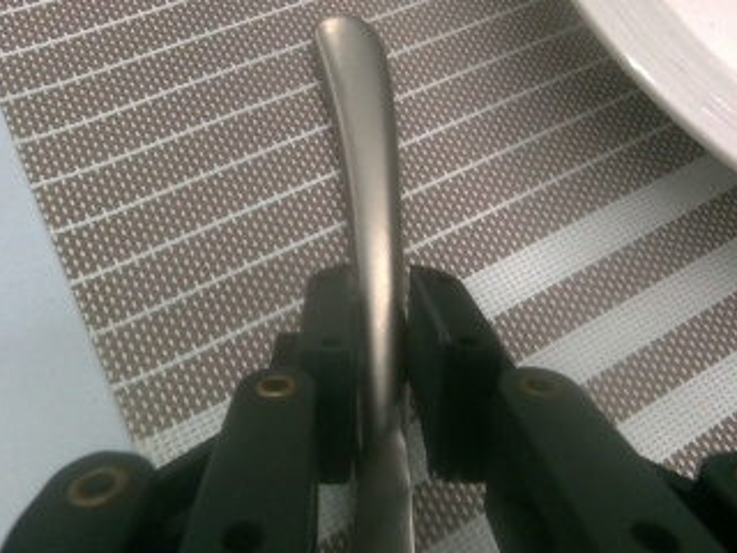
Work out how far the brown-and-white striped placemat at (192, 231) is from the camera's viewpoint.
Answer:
Along the camera's viewing axis, the brown-and-white striped placemat at (192, 231) is 113 mm out.
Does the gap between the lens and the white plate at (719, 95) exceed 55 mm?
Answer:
Yes.
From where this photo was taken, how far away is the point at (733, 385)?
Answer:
The depth of the point at (733, 385) is 123 mm.
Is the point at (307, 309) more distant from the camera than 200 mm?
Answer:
No.
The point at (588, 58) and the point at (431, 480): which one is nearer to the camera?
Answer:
In the comparison between the point at (588, 58) and the point at (431, 480), the closer to the camera is the point at (431, 480).
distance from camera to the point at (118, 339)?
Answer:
The point at (118, 339) lies at roughly 103 mm from the camera.
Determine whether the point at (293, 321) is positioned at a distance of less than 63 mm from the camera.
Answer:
No.
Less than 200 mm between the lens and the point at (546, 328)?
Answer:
Yes.
